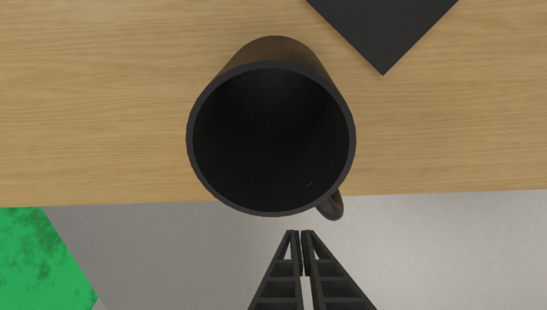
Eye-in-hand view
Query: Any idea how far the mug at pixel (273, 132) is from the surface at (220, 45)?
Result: 7.2 cm.
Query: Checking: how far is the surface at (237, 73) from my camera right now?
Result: 12.7 cm.
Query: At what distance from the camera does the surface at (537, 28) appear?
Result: 20.9 cm.
